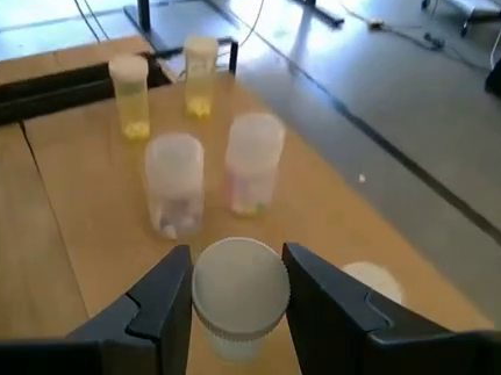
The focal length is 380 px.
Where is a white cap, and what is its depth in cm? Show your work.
Location: (128, 65)
Edges: (108, 68), (148, 68)
Size in the image = 148 - 108 = 40 px
Real size ~ 2.7 cm
Depth = focal length * real size / size in the image = 380 * 2.7 / 40 = 25.6 cm
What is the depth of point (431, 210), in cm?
155.5
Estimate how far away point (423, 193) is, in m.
1.621
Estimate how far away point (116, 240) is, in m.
0.234
